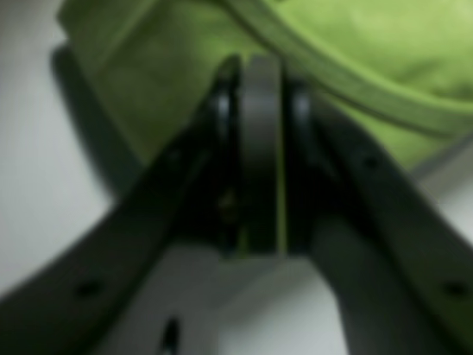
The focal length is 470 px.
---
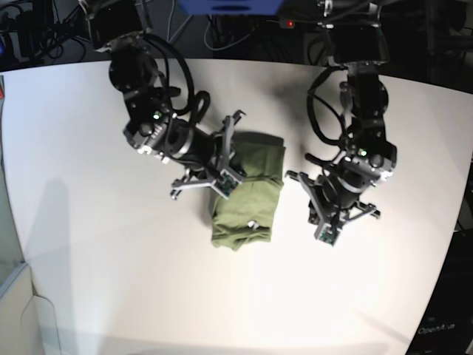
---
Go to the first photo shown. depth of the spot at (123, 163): 19.1 centimeters
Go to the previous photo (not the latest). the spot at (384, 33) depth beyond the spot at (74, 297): 6.4 centimeters
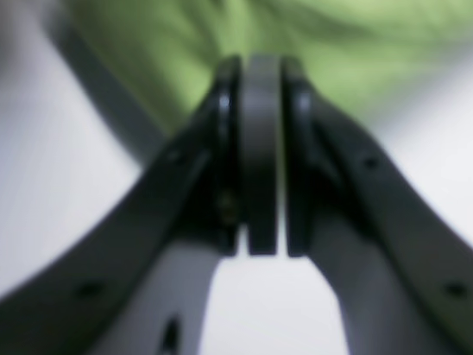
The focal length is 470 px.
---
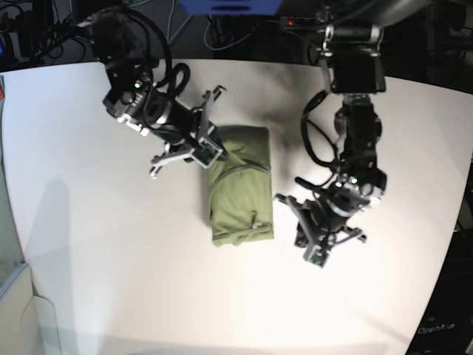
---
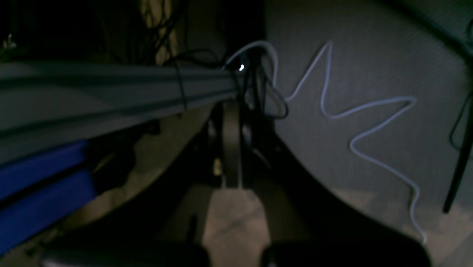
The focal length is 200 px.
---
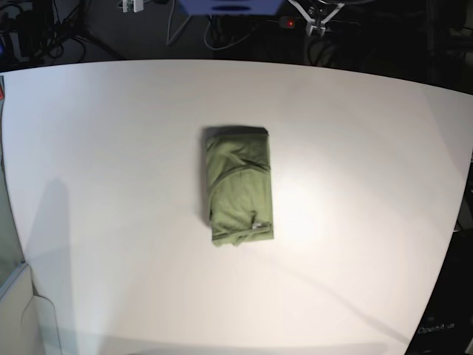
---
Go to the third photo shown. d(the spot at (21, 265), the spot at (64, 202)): 2.5 centimeters
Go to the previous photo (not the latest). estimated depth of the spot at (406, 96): 26.9 centimeters
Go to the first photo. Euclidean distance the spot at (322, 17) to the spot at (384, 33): 1.8 centimeters
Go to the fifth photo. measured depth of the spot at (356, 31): 26.8 centimeters
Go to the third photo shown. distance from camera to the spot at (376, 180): 7.6 centimeters
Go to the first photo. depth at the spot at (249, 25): 12.0 centimeters
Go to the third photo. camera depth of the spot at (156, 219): 7.2 centimeters
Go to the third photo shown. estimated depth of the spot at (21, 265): 17.5 centimeters
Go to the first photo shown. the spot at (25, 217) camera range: 18.9 centimeters
